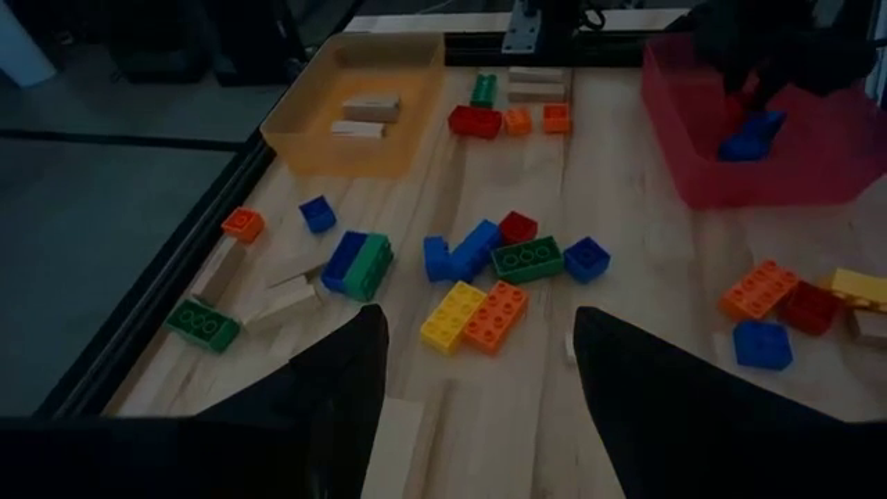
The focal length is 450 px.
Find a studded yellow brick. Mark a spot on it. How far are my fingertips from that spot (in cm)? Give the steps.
Where the fingertips would meet: at (488, 331), depth ≈ 11.0 cm
Studded yellow brick: at (445, 323), depth ≈ 40.0 cm
Forward = object depth − fingertip depth = 40.0 − 11.0 = 29.0 cm
Right of the fingertips ≈ -1.1 cm
Down from the fingertips ≈ 4.3 cm
Total distance = √(forward² + right² + down²) = √(29.0² + (-1.1)² + 4.3²) = 29.3 cm
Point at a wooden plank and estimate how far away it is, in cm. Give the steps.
Location: (219, 269)
Opposite edges: (201, 300), (236, 242)
Apparent size = √((236 − 201)² + (300 − 242)²) = 68 px
Actual size ≈ 7.2 cm
Depth = focal length × actual size ÷ apparent size = 450 × 7.2 ÷ 68 = 47.6 cm
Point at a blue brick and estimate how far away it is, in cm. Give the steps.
Location: (762, 345)
Opposite edges: (762, 322), (762, 368)
Apparent size = 368 − 322 = 46 px
Actual size ≈ 3.6 cm
Depth = focal length × actual size ÷ apparent size = 450 × 3.6 ÷ 46 = 35.2 cm
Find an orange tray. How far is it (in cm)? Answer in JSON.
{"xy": [365, 63], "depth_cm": 72.1}
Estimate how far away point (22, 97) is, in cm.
269.2
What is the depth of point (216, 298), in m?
0.47
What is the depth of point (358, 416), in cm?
8.0
